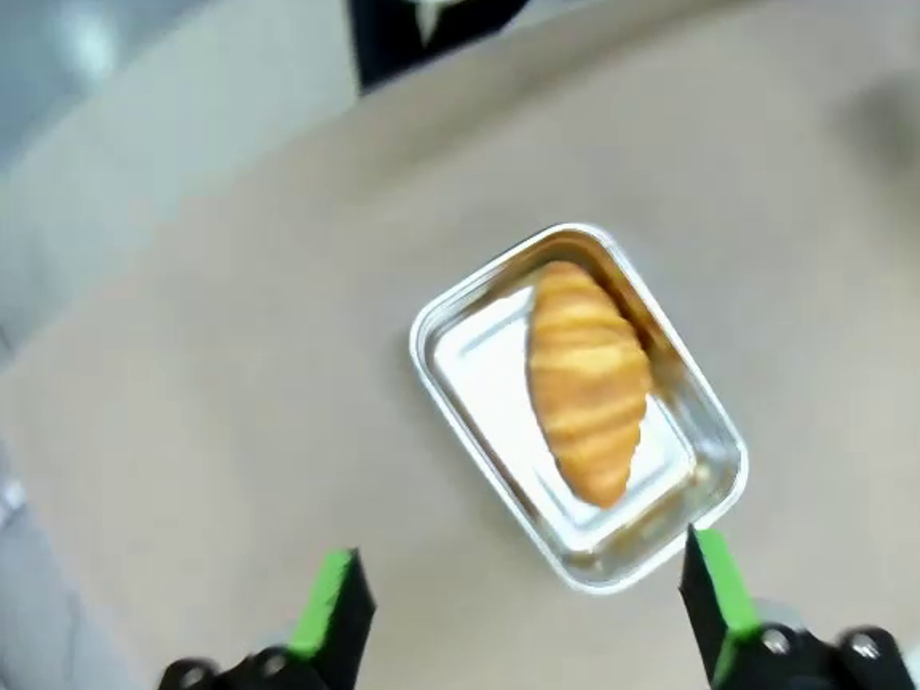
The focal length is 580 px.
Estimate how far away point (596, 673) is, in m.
0.345
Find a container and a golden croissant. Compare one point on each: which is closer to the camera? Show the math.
Container: at (690, 463), depth ≈ 36.0 cm
Golden croissant: at (591, 379), depth ≈ 31.0 cm
Compare the depths: 31.0 < 36.0
Closer to the camera: golden croissant
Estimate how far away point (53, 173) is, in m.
1.136
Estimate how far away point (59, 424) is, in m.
0.312
